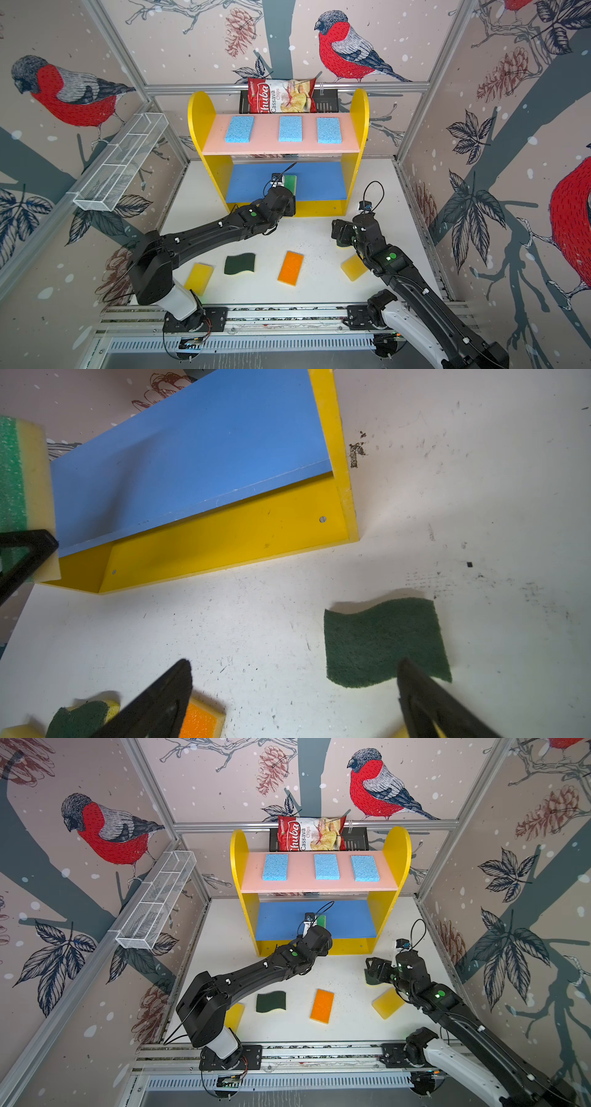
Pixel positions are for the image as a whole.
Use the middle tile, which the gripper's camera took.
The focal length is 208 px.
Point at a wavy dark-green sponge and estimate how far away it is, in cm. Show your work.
Location: (380, 640)
Edge pixels: (325, 642), (441, 635)
Size in pixels = √((441 − 325)² + (642 − 635)²) = 116 px
Real size ≈ 10.9 cm
Distance from the camera = focal length × real size / size in pixels = 208 × 10.9 / 116 = 19.5 cm
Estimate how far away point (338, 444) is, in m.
0.14
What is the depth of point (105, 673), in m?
0.34
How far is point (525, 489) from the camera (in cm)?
22.7
